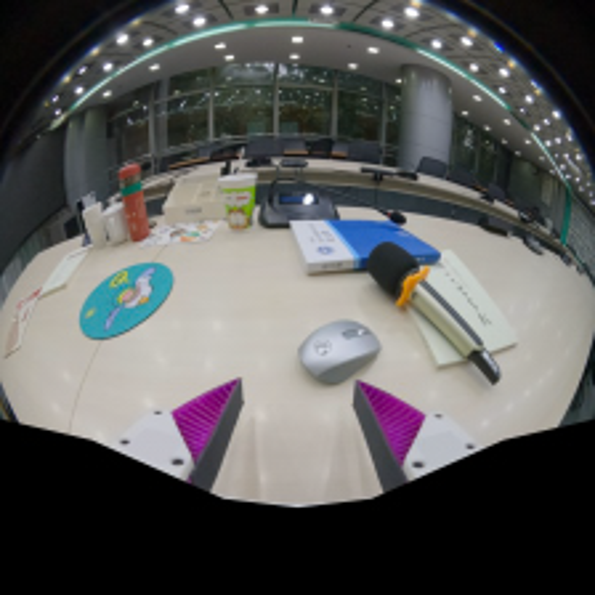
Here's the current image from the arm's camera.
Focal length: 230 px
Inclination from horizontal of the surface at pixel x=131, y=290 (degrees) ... 0 deg
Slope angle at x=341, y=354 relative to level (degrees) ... 11 deg
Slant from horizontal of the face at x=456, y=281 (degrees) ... 5 deg
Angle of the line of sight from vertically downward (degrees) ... 51 deg
